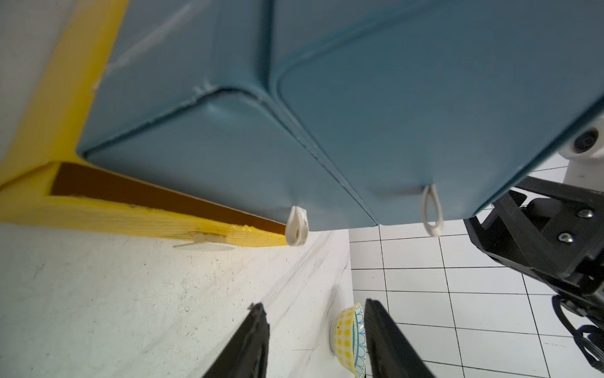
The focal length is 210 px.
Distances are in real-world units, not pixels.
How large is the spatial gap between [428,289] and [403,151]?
678 millimetres

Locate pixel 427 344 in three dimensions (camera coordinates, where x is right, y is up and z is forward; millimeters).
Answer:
(315, -394, 575)

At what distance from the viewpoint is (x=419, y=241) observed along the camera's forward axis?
64.0 centimetres

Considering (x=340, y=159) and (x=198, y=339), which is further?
(x=198, y=339)

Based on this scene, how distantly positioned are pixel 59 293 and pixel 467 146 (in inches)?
7.77

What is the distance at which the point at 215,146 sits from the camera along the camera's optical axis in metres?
0.06

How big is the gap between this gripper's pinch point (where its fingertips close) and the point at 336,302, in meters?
0.47

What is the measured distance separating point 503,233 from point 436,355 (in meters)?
0.55

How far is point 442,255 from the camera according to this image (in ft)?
1.99

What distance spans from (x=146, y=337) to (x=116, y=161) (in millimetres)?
141

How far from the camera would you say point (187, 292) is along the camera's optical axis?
0.582 feet

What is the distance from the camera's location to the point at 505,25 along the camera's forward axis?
37 mm

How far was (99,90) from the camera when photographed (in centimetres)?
6.6

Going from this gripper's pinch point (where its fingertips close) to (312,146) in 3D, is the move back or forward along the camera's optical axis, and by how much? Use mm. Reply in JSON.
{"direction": "back", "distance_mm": 35}

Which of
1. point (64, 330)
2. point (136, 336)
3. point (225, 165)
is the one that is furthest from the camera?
point (136, 336)

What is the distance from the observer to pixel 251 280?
0.25m

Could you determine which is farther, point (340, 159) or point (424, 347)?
point (424, 347)

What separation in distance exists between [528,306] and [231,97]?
76.4 centimetres

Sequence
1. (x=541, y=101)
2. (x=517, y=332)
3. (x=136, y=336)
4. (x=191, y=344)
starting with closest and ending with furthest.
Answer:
(x=541, y=101) < (x=136, y=336) < (x=191, y=344) < (x=517, y=332)

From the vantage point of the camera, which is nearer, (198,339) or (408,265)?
(198,339)

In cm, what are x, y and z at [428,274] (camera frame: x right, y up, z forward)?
(33.8, -23.0, 61.0)

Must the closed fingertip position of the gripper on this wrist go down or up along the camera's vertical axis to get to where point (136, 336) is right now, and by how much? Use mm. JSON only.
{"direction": "down", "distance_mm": 41}

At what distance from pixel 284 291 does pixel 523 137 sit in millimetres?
311

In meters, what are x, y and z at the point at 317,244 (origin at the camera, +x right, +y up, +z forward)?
(0.014, -0.110, 0.451)

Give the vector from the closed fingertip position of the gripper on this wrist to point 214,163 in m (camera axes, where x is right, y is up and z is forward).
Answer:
(-0.031, 0.058, -0.026)

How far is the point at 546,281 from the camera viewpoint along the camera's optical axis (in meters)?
0.16

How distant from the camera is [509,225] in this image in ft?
0.55
